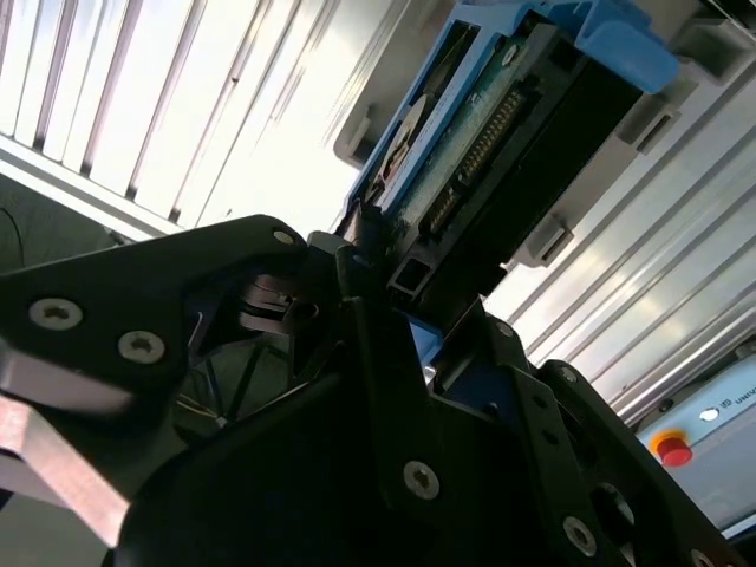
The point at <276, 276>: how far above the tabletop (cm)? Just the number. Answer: 28.9
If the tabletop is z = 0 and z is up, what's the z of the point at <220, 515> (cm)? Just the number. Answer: 34.7
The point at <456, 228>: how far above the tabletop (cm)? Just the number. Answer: 27.6
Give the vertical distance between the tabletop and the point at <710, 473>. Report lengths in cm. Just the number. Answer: 3.5
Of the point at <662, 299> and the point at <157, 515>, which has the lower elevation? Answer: point at <662, 299>
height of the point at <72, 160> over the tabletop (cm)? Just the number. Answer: 0.0
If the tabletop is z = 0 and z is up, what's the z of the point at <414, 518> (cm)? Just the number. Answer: 34.4
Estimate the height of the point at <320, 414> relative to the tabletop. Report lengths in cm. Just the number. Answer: 32.6
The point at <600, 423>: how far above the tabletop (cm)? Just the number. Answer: 30.3
